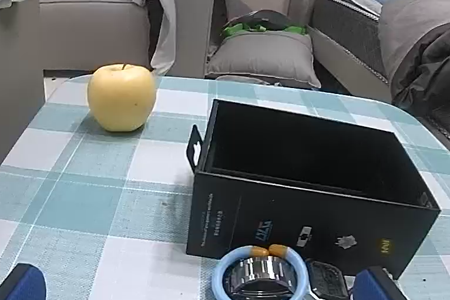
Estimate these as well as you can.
toward the yellow apple, the camera-relative depth direction for the black box at x=336, y=207: farther
For the yellow apple to get to the black box at x=336, y=207, it must be dragged across the image to the right.
The answer for where the black box at x=336, y=207 is vertically in the image relative to the yellow apple is down.
